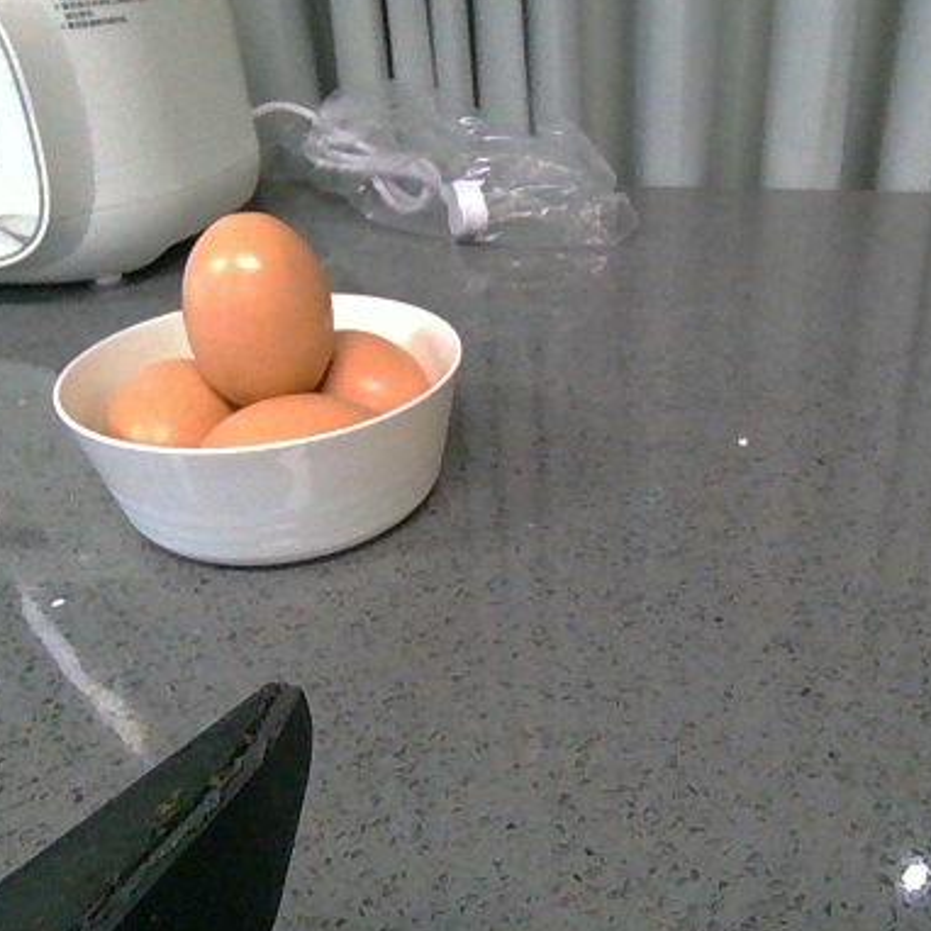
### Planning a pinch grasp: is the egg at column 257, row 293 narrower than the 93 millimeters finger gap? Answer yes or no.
Yes.

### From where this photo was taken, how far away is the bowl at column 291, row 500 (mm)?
Approximately 263 millimeters.

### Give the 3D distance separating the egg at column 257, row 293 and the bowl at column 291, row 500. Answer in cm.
Approximately 6 centimeters.

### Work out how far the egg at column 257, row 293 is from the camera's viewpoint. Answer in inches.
Approximately 11 inches.

